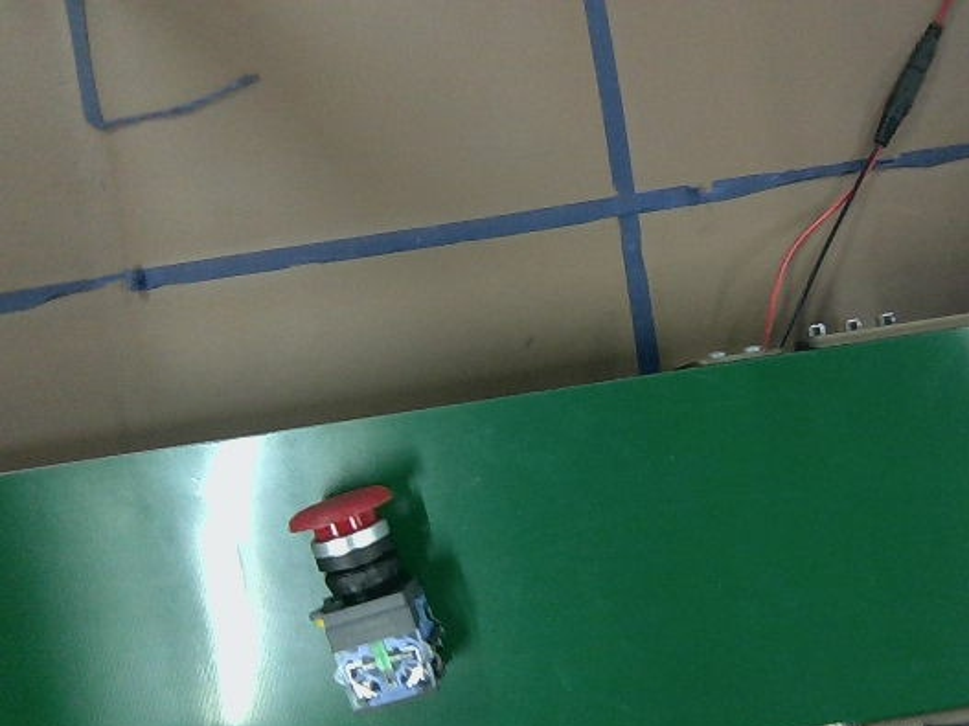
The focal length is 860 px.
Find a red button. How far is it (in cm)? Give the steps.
Location: (341, 515)
Opposite edges: (292, 530), (388, 501)
Span in the image = sqrt((388 - 292)^2 + (530 - 501)^2) = 100 px
Physical span: about 3.8 cm
Distance from the camera = focal length * physical span / span in the image = 860 * 3.8 / 100 = 32.7 cm
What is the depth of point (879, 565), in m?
0.344
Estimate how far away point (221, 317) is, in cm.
40.7
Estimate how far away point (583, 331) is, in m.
0.408
